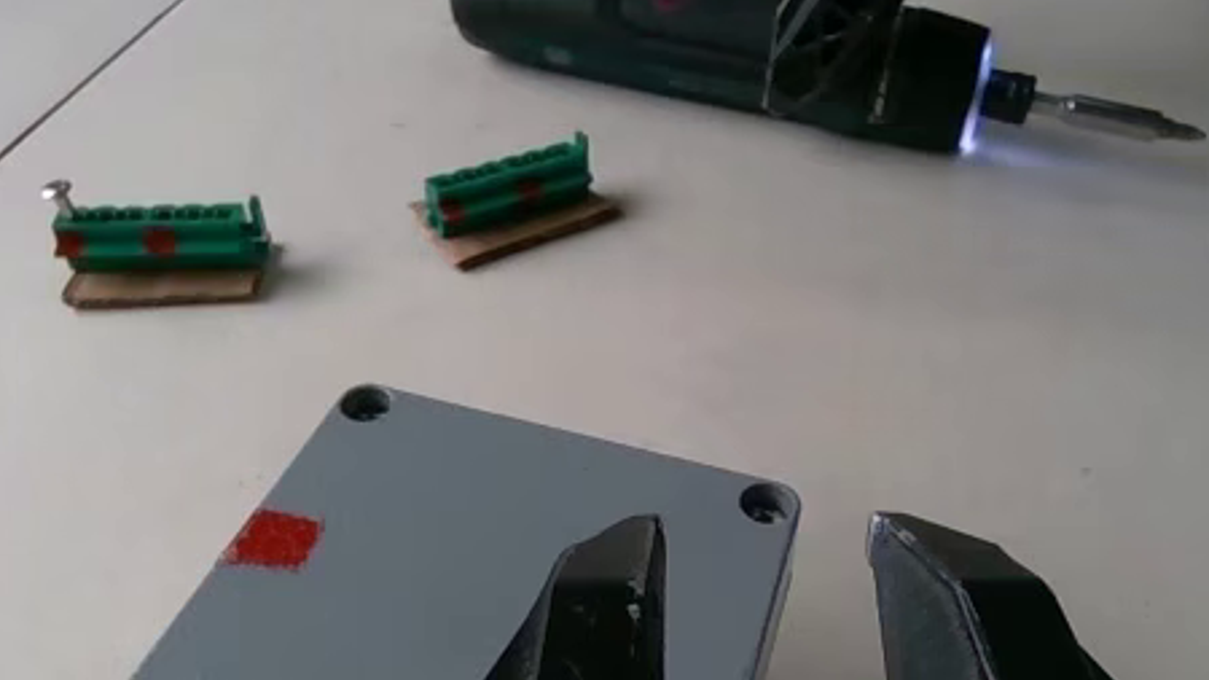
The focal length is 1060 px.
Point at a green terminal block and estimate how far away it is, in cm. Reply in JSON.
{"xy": [546, 178], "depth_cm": 28.8}
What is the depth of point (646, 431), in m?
0.242
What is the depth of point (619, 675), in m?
0.069
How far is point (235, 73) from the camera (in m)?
0.345
